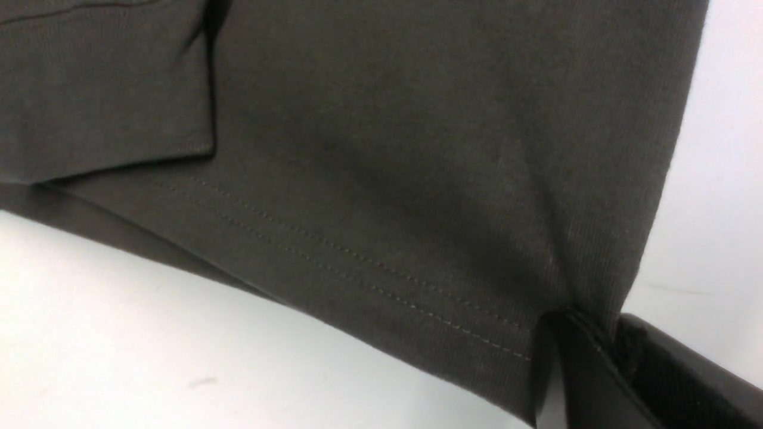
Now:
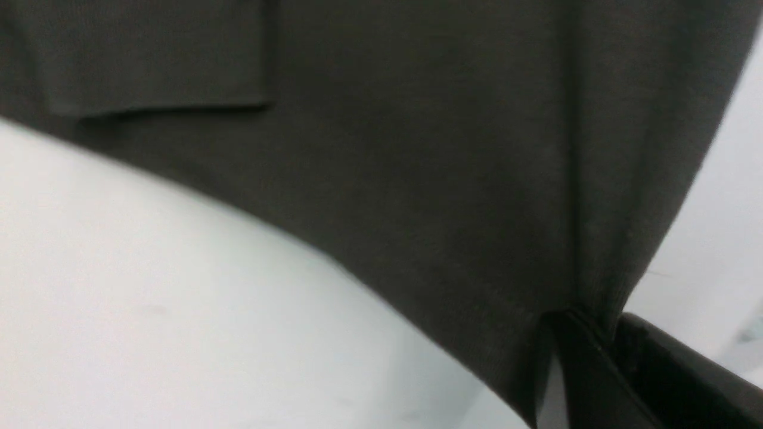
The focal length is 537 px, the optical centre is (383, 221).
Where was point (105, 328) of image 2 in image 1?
[157, 406]
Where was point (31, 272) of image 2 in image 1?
[83, 360]
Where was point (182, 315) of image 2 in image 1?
[228, 386]
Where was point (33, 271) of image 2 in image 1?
[85, 359]
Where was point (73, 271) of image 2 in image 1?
[121, 355]
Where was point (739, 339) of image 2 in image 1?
out of view
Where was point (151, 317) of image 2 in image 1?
[199, 391]
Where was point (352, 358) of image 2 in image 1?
[399, 412]
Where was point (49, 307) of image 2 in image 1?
[102, 392]
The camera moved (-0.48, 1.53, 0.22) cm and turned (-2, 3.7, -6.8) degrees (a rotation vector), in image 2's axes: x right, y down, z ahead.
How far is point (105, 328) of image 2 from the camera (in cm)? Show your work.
In image 1: (157, 406)
Lens distortion: small
Without the rotation = (157, 406) rotated by (2, -3.7, 6.8) degrees = (98, 360)
Disparity in y = 360 - 328 = 32 px
Pixels from centre = 360 - 221 = 139 px
Depth = (focal length * move down - pixels from centre * move ahead) / disparity = (537 * 1.53 - 139 * 0.22) / 32 = (821.61 - 30.58) / 32 = 791.03 / 32 = 24.7 cm
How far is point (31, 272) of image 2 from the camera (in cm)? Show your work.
In image 1: (83, 360)
Lens distortion: small
Without the rotation = (83, 360) rotated by (2, -3.7, 6.8) degrees = (24, 306)
Disparity in y = 306 - 272 = 34 px
Pixels from centre = 306 - 221 = 85 px
Depth = (focal length * move down - pixels from centre * move ahead) / disparity = (537 * 1.53 - 85 * 0.22) / 34 = (821.61 - 18.7) / 34 = 802.91 / 34 = 23.6 cm
